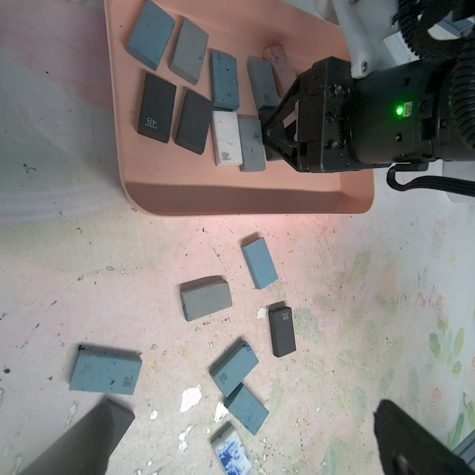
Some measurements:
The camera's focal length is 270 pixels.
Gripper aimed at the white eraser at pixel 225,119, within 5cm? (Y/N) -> N
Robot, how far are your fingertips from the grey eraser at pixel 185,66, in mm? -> roughly 249mm
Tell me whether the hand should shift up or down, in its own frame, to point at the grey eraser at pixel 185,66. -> up
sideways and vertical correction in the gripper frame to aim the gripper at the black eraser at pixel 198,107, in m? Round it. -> left 0.04m, then up 0.09m
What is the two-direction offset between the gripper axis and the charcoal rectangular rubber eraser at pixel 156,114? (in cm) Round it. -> left 7cm, then up 9cm
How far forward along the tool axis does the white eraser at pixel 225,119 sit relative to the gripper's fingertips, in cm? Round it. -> roughly 21cm
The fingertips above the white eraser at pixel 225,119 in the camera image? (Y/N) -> N
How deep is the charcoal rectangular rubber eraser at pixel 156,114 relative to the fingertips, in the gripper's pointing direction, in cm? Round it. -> roughly 18cm
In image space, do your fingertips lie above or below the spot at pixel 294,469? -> above
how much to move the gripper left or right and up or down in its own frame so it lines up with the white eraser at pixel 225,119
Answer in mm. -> left 17mm, then up 81mm
